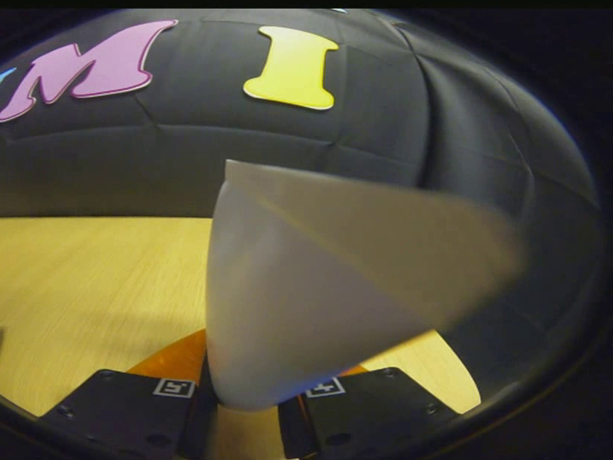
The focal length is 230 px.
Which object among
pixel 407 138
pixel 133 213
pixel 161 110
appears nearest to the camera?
pixel 161 110

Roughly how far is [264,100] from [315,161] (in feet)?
0.539

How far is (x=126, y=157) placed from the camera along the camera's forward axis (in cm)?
27.6

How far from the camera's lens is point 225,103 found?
29.6cm

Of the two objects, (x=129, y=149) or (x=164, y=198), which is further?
(x=164, y=198)

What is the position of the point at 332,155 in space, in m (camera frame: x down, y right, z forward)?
(-0.166, 0.059, 0.423)

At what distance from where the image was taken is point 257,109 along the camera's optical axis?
32.3 cm

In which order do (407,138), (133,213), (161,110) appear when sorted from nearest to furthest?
1. (161,110)
2. (133,213)
3. (407,138)

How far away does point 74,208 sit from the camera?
27.2 cm

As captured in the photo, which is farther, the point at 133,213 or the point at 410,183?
the point at 410,183

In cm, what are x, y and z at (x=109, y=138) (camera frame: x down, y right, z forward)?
(-20.3, -31.3, 23.8)

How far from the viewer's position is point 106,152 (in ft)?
0.819

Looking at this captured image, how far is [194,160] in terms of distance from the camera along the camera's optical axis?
0.336 m

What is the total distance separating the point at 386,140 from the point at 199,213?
447 millimetres

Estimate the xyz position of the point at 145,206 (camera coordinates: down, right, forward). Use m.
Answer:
(-0.061, -0.301, 0.349)

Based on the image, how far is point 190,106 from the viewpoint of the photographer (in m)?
0.275

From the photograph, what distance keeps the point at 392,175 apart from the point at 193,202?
0.452m

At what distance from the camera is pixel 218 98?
0.286m

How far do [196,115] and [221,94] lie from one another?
0.059 metres

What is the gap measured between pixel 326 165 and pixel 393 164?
187mm

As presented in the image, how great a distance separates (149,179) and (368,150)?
0.438 meters

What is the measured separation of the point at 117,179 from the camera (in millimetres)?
290
